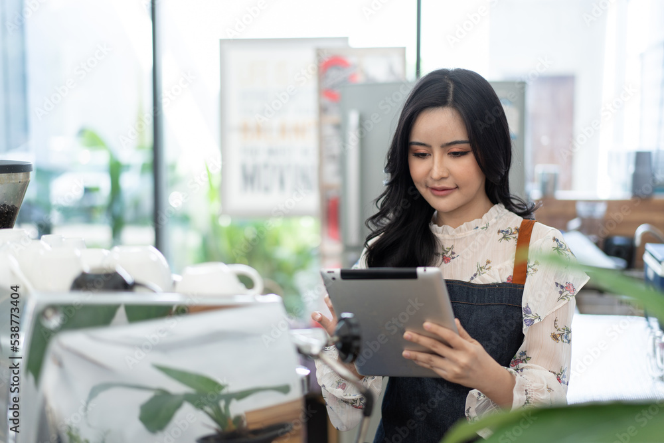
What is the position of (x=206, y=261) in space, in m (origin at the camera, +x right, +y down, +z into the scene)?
(-0.87, 0.28, 4.18)

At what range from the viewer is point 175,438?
24.9 inches

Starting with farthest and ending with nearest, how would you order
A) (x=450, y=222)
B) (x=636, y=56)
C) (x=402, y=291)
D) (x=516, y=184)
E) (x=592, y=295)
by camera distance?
(x=636, y=56)
(x=592, y=295)
(x=516, y=184)
(x=450, y=222)
(x=402, y=291)

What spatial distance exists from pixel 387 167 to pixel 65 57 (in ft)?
10.3

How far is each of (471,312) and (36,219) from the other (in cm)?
339

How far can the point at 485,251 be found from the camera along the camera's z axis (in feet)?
4.09

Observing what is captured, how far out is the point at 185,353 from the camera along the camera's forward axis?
24.4 inches

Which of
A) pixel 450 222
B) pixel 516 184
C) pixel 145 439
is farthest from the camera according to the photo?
pixel 516 184

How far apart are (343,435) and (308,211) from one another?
5.17ft

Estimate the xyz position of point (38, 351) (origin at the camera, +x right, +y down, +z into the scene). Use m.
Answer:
(-0.30, 0.13, 0.62)

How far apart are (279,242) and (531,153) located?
2049 mm

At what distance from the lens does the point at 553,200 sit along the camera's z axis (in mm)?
3818

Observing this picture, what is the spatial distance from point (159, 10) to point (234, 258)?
1.69 metres

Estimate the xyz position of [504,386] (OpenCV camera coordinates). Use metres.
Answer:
(0.30, 0.28, 1.03)

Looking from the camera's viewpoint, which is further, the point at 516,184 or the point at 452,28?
the point at 452,28

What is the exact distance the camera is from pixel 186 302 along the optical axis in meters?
0.63

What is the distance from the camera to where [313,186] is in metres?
3.78

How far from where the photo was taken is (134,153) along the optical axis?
392 centimetres

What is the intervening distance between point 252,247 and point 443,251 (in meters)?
2.94

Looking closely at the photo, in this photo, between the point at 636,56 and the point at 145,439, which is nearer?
the point at 145,439

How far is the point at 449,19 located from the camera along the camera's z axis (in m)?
3.62

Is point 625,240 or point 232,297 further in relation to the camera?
point 625,240

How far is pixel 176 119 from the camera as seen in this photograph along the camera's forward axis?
3.95 metres
